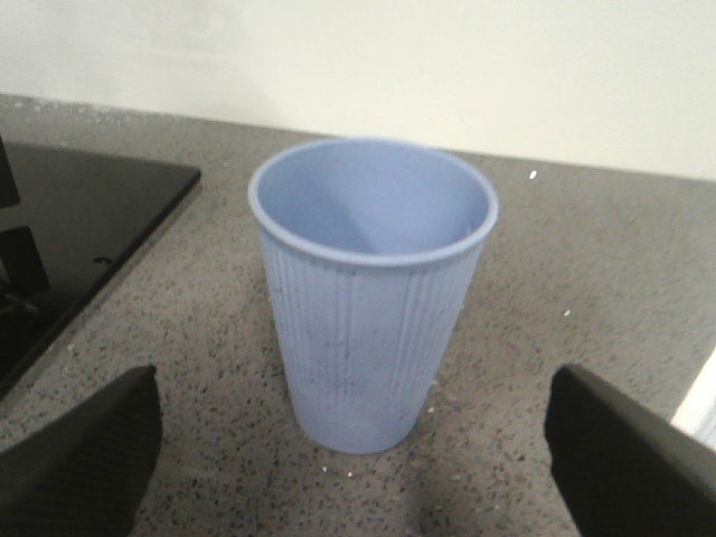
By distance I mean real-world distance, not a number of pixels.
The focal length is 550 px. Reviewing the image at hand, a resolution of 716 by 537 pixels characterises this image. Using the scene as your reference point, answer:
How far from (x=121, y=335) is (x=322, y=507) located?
0.13 metres

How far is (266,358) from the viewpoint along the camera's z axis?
0.27 meters

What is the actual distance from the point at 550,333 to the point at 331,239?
14.5 cm

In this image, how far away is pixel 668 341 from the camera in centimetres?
29.5

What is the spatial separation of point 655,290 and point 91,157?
1.275 ft

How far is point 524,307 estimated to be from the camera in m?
0.31

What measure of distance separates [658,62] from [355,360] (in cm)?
37.0

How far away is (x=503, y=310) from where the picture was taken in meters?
0.31

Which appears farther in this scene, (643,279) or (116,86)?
(116,86)

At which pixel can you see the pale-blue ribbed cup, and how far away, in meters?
(369, 302), 0.157 meters

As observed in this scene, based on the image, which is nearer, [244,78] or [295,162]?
[295,162]

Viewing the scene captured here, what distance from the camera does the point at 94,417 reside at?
0.08 metres

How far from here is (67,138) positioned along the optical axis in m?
0.45

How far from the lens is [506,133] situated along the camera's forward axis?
0.46m

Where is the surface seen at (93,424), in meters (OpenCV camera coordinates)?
(-0.038, 0.025, 0.081)

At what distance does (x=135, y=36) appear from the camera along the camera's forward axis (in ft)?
1.50

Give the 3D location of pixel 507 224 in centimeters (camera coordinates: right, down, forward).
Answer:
(10.6, -2.2, 38.1)

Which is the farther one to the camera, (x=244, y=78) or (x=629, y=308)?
(x=244, y=78)
